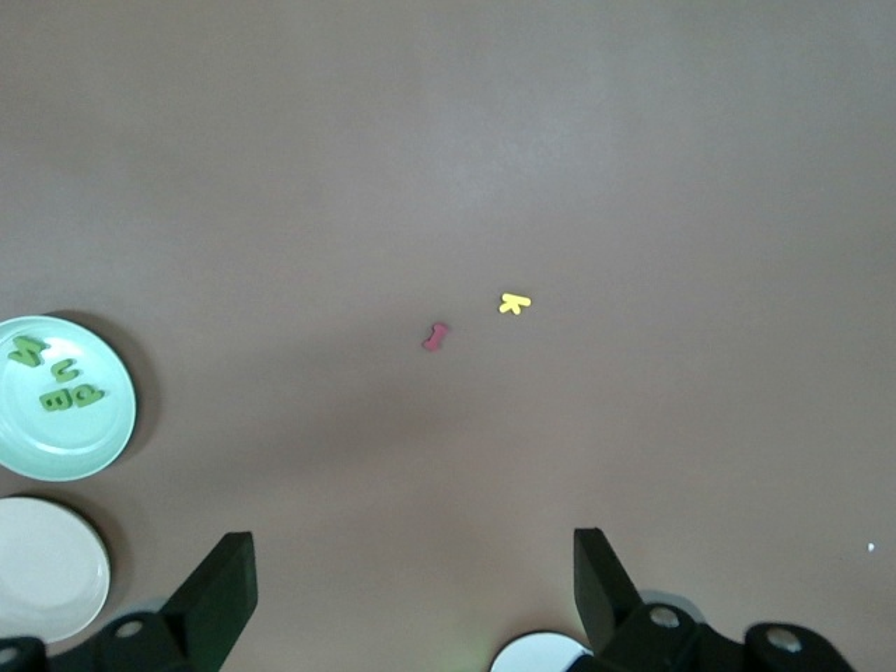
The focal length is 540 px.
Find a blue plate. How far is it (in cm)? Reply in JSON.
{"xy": [66, 388], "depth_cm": 60.4}
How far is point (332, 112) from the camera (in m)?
0.569
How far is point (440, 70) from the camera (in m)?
0.565
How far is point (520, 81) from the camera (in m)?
0.569
